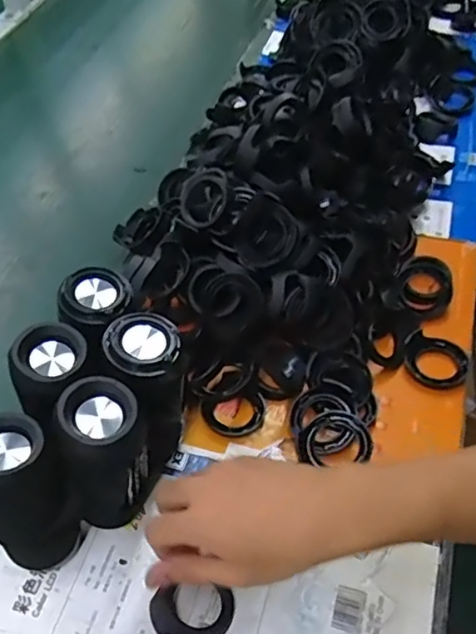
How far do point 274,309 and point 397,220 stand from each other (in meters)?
0.230

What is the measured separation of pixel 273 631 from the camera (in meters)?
0.434

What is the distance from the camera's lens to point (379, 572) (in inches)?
18.44

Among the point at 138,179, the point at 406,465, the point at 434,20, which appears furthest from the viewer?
the point at 434,20

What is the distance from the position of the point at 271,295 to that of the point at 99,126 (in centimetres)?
97.7

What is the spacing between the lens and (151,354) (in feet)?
1.483

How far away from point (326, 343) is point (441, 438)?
0.143 meters

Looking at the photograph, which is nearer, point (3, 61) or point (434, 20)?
point (434, 20)

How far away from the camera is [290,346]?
612mm

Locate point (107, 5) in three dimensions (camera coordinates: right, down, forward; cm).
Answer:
(-28.8, -66.2, 138.5)

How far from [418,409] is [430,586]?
18.7cm

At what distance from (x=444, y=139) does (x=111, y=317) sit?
0.642m

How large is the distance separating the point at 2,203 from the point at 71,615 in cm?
124.5

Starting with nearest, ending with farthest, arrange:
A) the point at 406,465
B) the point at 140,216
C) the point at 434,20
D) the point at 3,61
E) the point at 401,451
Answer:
the point at 406,465 < the point at 401,451 < the point at 140,216 < the point at 434,20 < the point at 3,61

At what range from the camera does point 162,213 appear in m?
0.741

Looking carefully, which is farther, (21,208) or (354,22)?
(21,208)

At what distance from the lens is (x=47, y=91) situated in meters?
1.401

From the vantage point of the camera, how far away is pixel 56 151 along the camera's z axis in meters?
1.437

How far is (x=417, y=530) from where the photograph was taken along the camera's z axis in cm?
38.4

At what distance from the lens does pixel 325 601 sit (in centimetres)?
45.3

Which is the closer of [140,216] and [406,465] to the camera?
[406,465]

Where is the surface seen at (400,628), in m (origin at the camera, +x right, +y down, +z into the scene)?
(0.128, 0.243, 0.440)

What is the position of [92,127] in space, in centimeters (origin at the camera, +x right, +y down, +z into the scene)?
(-33.9, -42.7, 142.3)
